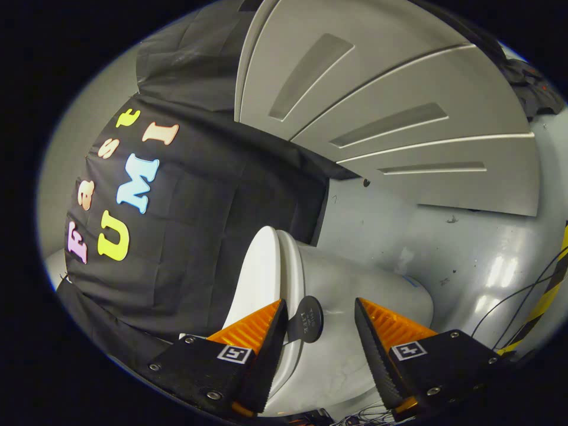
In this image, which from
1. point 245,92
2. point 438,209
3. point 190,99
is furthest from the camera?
point 190,99

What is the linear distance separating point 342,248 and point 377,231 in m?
0.238

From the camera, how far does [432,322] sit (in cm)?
32.3

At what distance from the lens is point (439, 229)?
0.412 metres

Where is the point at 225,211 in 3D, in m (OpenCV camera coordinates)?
(-0.341, -0.012, 1.082)

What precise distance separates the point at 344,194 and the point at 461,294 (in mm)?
755

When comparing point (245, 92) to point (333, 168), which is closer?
point (245, 92)

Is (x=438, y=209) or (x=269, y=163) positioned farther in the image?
(x=269, y=163)

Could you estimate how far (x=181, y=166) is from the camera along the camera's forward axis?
1.063m

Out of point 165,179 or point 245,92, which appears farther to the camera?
point 165,179

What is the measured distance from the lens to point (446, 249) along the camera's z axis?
37.3 cm

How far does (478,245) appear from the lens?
280mm

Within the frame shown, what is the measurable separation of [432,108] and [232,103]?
3.706ft

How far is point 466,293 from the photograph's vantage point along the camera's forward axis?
269 millimetres

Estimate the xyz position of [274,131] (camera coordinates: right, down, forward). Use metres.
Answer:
(-0.024, -0.171, 0.327)

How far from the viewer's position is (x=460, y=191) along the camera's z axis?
0.762 ft

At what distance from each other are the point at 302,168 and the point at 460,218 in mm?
964

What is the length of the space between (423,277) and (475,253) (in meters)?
0.181

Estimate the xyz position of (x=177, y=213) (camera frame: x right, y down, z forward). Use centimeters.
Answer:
(-64.3, -0.5, 103.3)

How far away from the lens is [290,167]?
1176mm

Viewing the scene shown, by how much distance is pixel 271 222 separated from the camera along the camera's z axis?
1119mm

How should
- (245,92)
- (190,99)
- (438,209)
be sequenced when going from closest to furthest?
1. (245,92)
2. (438,209)
3. (190,99)

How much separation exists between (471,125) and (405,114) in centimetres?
6.8
